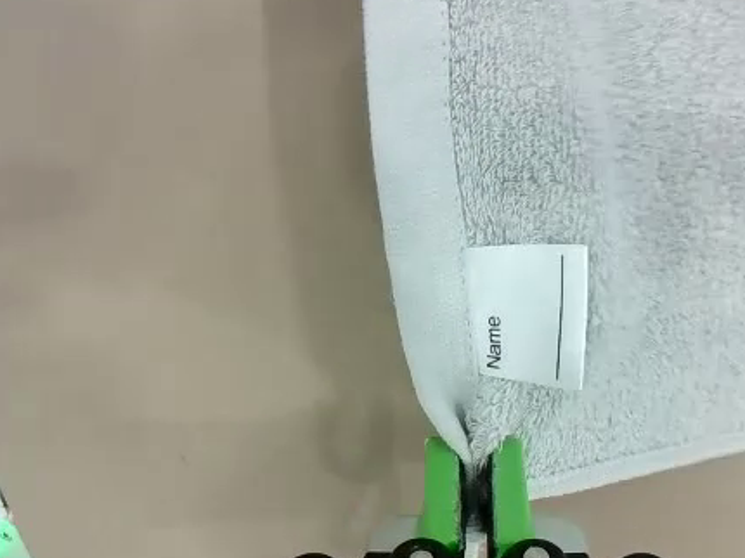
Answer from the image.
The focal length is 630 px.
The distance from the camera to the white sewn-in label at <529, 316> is 6.1in.
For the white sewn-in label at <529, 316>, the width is 1.2in.
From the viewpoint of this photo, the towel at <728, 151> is 5.7in away.
